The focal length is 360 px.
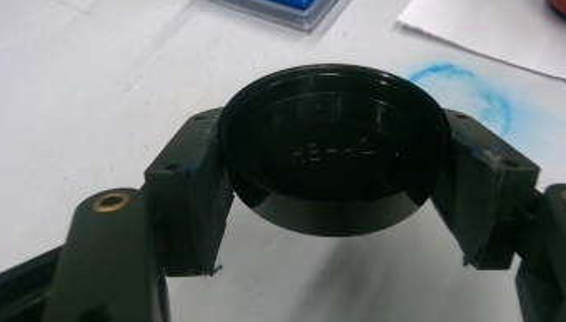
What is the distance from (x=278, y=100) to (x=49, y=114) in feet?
0.568

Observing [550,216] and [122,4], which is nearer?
[550,216]

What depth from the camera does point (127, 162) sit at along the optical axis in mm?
180

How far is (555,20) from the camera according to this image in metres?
0.161

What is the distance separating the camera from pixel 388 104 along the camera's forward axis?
9.4 centimetres

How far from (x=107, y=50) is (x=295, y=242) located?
0.173 meters

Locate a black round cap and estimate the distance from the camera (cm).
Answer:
(333,149), 9.6 cm

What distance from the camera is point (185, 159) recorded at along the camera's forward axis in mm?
73

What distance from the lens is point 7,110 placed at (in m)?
0.221

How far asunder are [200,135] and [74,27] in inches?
8.71

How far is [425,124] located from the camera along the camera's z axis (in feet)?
0.284

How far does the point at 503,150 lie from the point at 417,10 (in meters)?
0.139

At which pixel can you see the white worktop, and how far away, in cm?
[65,100], 21.3 cm

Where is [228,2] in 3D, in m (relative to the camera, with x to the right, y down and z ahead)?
(-0.032, -0.095, 0.219)

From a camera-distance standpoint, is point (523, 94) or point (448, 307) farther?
point (523, 94)

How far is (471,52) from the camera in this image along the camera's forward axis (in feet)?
0.537

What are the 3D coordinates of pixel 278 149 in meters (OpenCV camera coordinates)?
(-0.001, -0.003, 0.097)

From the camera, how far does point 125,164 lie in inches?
7.08

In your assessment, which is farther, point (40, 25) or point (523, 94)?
point (40, 25)
